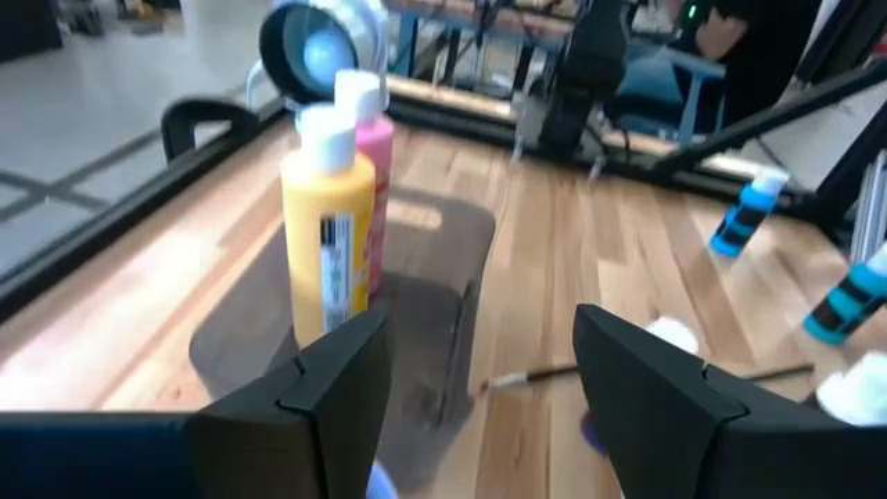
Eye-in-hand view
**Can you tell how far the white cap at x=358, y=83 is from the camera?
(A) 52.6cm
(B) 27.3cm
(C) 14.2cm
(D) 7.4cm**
(B) 27.3cm

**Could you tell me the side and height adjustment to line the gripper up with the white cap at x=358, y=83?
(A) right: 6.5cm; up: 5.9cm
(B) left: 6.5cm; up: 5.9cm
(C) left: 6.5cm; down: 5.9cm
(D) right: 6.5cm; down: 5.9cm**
(B) left: 6.5cm; up: 5.9cm

